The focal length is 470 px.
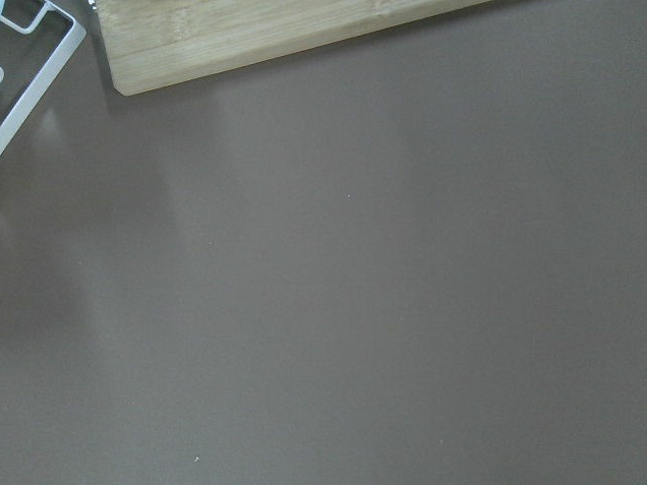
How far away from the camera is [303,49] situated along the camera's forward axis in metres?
0.319

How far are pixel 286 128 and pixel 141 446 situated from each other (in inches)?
9.39

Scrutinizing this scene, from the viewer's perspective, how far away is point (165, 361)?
1.055 ft

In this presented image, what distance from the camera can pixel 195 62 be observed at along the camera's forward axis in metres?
0.318

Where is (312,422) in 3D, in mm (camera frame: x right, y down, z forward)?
(-7, 122, 319)

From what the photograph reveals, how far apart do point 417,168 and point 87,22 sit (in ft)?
0.833

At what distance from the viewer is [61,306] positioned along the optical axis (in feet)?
1.064

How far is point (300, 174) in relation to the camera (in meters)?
0.328

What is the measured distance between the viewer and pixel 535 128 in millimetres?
329

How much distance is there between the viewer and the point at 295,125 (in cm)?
33.0

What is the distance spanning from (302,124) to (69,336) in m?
0.216

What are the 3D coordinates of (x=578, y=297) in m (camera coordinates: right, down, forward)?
(0.174, 0.037, 0.322)

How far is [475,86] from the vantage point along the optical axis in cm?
33.1

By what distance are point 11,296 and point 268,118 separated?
0.707 feet

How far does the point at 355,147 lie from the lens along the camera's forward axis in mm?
329

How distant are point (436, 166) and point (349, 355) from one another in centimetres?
14.3

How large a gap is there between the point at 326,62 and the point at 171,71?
0.105 meters

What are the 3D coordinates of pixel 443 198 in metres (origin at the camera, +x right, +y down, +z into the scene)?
(0.082, -0.030, 0.327)
